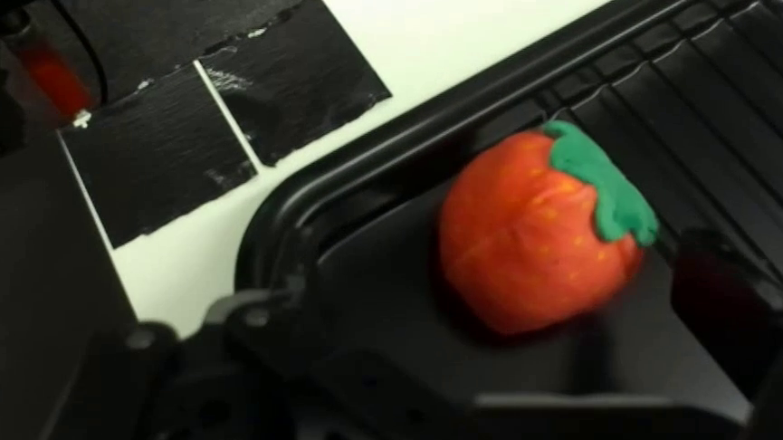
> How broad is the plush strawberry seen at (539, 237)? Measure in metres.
My estimate is 0.053 m.
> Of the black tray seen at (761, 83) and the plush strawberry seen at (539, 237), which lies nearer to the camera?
The plush strawberry is closer to the camera.
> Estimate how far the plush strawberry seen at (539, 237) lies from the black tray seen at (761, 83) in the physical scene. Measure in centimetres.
~11.9 cm
